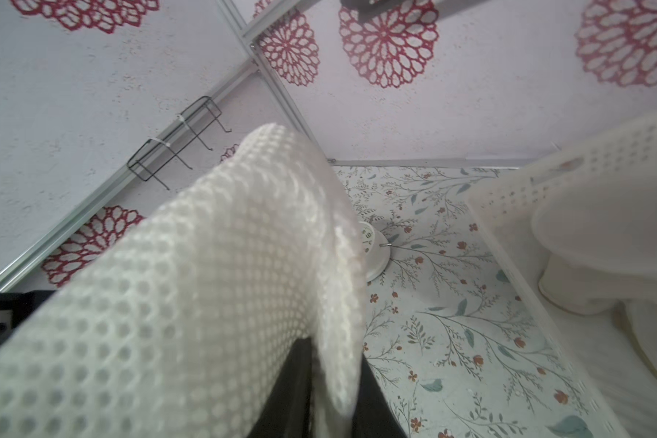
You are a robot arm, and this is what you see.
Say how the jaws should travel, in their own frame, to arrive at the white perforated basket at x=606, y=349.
The fingertips will meet the white perforated basket at x=606, y=349 after a gripper-frame move of 304 mm right, 153 mm down and 116 mm forward.
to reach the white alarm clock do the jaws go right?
yes
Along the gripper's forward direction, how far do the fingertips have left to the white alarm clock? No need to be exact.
In the pointing direction, the distance still to close between the jaws and the white alarm clock is 329 mm.
